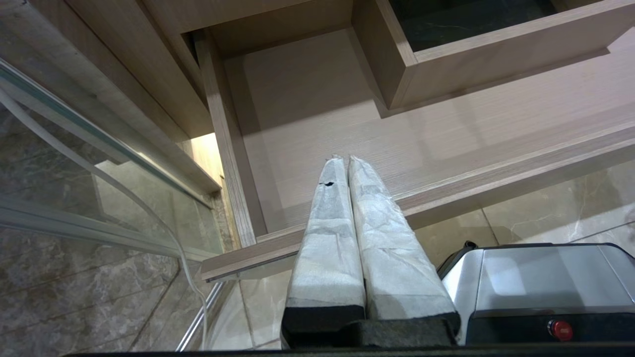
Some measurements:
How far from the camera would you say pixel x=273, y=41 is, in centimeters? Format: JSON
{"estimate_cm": 58.2}
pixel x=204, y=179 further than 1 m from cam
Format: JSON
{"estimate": false}
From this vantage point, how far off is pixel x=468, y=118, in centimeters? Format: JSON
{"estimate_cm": 54.3}
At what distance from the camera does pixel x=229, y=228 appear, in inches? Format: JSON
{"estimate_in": 28.9}
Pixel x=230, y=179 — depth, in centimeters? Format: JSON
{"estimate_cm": 38.3}
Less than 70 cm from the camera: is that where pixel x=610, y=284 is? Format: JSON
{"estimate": true}
